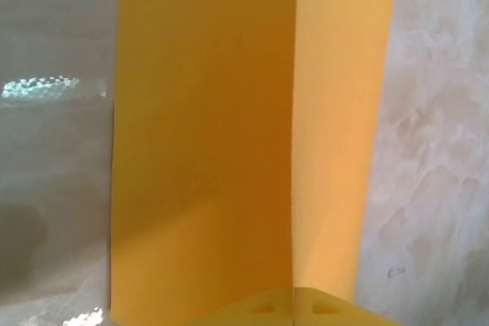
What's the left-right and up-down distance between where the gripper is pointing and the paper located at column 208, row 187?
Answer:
Left 24mm and up 12mm.
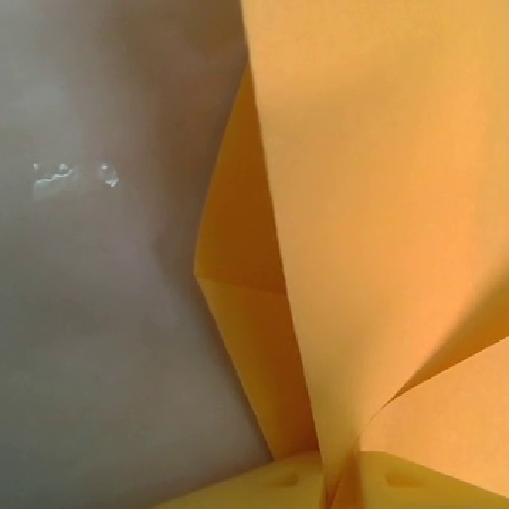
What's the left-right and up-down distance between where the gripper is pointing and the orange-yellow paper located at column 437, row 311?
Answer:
Right 16mm and up 24mm.
